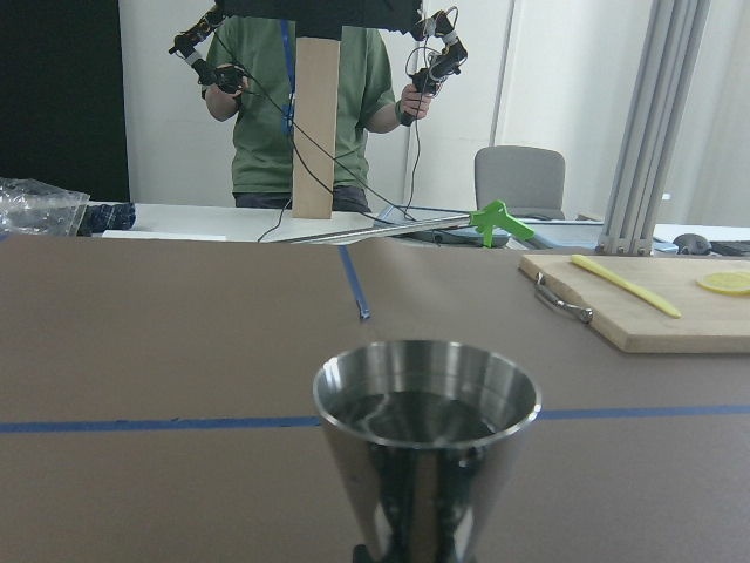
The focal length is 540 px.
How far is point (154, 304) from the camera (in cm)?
55.0
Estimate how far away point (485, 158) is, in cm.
213.2
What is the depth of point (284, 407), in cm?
38.8
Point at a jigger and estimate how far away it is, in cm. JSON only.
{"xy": [425, 416], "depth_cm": 17.4}
